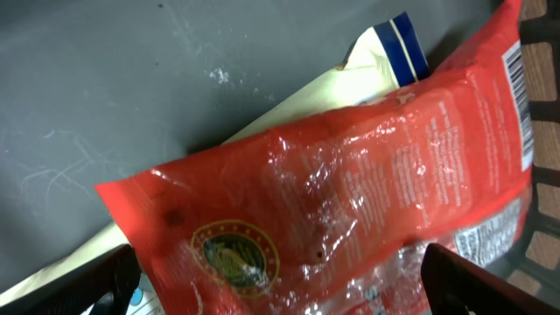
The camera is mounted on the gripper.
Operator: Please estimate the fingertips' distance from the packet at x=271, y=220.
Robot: The gap from the gripper tips to the packet at x=271, y=220 is around 19 mm.
